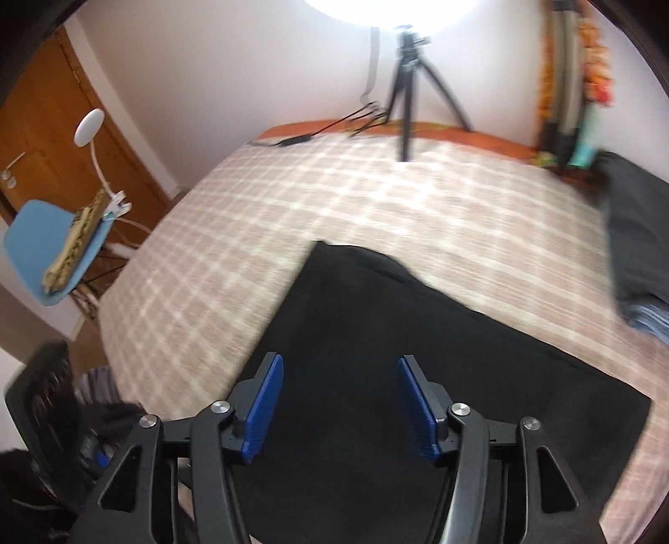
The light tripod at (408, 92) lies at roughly 26.8 cm from the camera.
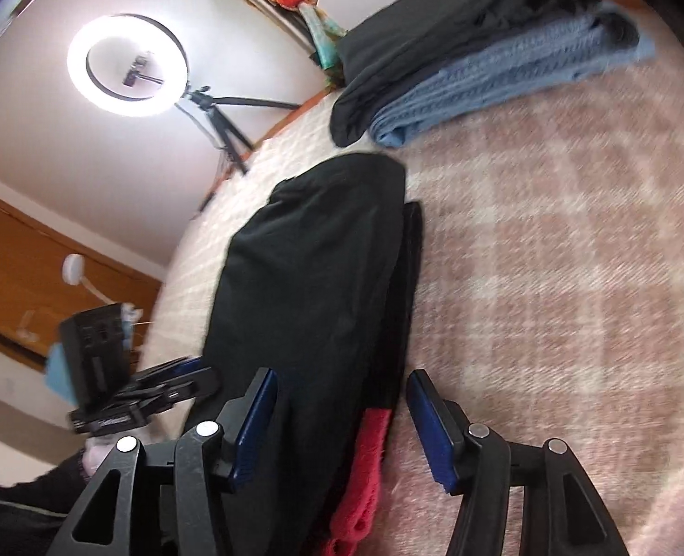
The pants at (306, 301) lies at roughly 15.7 cm from the camera.
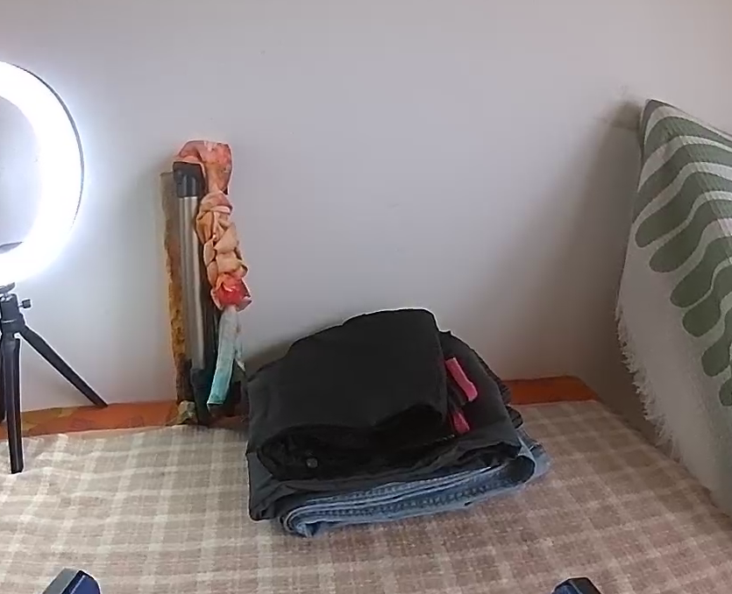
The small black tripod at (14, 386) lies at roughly 52.4 cm from the camera.
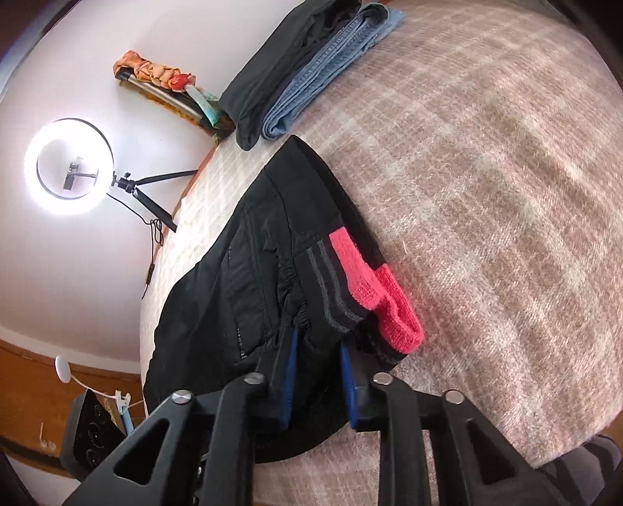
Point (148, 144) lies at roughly 41.0 cm from the camera.
